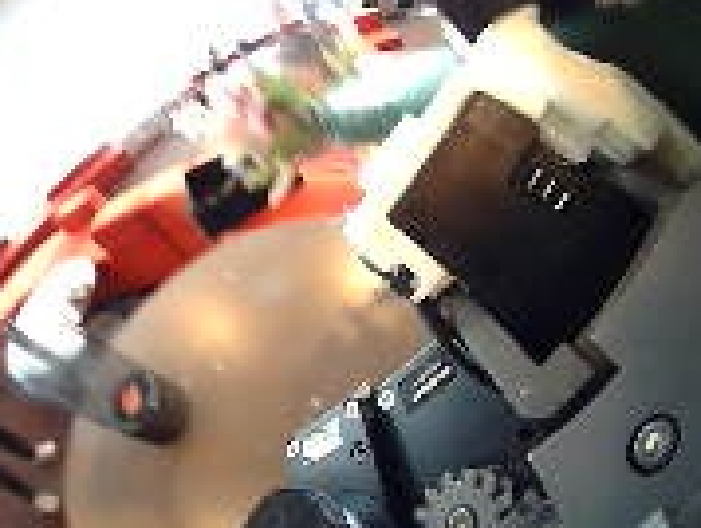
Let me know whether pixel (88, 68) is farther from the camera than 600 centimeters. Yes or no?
No.
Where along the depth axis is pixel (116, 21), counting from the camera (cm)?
237.5 centimeters.
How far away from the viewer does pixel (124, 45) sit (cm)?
269.4 centimeters.
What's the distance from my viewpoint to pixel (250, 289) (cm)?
58.6 centimeters.
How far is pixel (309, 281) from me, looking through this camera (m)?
0.560 meters.
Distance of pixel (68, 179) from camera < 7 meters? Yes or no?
Yes.
